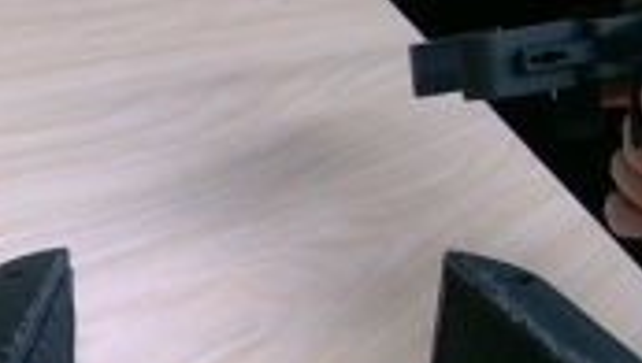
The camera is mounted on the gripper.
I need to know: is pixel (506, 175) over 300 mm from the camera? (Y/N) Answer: Y.
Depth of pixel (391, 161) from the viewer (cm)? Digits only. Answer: 53
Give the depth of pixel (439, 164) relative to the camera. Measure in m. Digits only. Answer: 0.56
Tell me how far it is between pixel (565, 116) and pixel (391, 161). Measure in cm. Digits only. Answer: 18
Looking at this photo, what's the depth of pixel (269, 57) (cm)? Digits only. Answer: 53
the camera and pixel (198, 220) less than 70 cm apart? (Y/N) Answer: Y.
